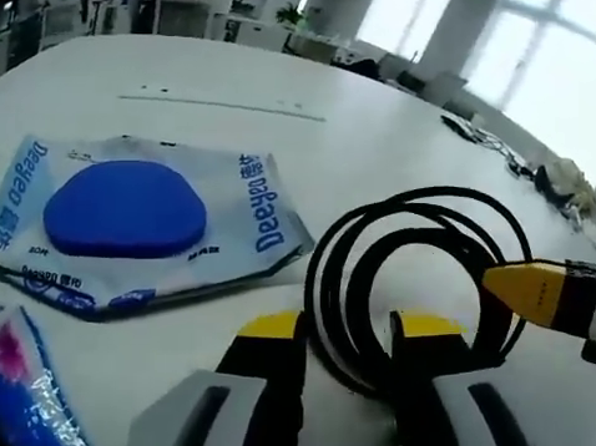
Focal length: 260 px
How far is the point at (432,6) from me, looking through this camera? 213 centimetres from the camera.
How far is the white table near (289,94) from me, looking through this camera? 41 centimetres from the camera.
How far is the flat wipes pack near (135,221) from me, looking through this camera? 13 centimetres from the camera.
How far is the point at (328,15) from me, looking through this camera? 427 centimetres from the camera.
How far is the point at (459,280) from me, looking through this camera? 19 centimetres from the camera.
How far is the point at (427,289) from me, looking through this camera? 17 centimetres from the camera.
